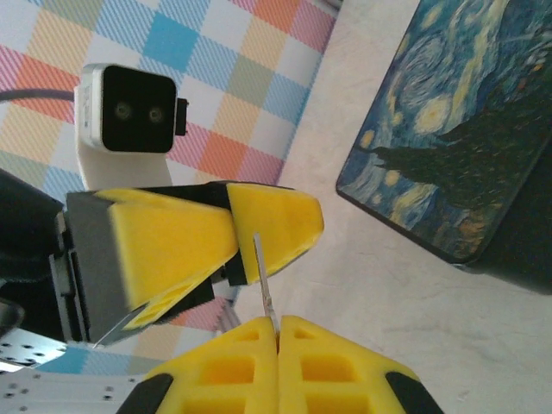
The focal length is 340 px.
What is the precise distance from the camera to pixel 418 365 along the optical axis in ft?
0.959

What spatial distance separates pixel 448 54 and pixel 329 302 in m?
0.305

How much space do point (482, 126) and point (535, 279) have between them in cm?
9.8

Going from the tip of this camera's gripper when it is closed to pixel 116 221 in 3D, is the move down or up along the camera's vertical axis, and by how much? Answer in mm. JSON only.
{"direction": "up", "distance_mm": 31}

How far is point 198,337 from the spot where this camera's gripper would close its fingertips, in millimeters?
763

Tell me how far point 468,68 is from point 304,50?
59.5 centimetres

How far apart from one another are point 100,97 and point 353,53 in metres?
0.540

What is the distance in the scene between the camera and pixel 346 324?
0.394 metres

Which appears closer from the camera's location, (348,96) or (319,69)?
(348,96)

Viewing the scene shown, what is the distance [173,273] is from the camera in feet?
0.356

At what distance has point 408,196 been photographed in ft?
0.807

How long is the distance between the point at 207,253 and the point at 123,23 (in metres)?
0.693

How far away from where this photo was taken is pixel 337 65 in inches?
25.12

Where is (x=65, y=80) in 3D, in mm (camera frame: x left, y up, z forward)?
(383, 236, 621)

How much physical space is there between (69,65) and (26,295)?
0.554 m

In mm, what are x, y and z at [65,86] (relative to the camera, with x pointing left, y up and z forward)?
(382, 225, 623)

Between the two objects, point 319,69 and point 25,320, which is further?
point 319,69

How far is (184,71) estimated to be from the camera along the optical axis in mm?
688

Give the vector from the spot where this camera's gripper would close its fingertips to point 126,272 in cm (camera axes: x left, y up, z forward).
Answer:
(4.8, 1.5, 1.4)

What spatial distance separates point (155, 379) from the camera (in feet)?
0.202

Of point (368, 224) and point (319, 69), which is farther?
point (319, 69)

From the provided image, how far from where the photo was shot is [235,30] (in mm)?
708

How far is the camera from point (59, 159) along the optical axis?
635 millimetres

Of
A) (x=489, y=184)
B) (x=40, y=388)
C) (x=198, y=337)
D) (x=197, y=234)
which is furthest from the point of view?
(x=198, y=337)

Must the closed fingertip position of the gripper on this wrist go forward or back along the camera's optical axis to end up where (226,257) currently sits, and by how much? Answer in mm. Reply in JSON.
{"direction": "forward", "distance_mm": 20}

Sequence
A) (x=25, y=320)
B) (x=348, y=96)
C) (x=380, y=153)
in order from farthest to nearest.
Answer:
(x=348, y=96) > (x=380, y=153) > (x=25, y=320)

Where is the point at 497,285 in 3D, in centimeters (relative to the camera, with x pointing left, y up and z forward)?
(-17.0, -5.9, 25.4)
